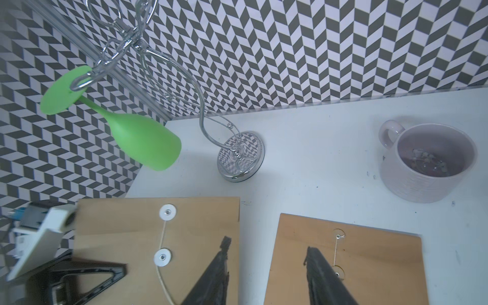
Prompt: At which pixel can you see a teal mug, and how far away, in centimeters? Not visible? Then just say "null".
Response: null

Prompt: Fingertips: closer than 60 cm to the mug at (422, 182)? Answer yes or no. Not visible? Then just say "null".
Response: yes

